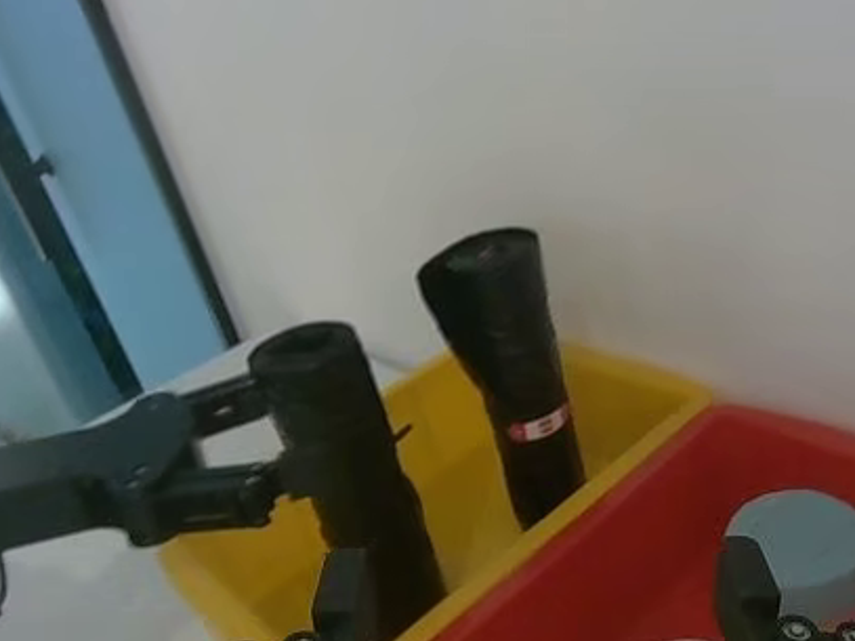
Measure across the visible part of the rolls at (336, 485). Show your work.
Physical size ~ 5.0 cm
Opposite edges: (294, 497), (401, 468)
Size in the image = sqrt((401 - 294)**2 + (497 - 468)**2) = 111 px
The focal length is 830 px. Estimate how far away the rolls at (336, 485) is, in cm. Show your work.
Distance from the camera = focal length * physical size / size in the image = 830 * 5.0 / 111 = 37.4 cm
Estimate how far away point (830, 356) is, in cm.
38.0
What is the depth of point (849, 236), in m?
0.344
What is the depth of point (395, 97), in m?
0.510
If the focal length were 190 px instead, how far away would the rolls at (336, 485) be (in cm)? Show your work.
Distance from the camera = focal length * physical size / size in the image = 190 * 5.0 / 111 = 8.6 cm
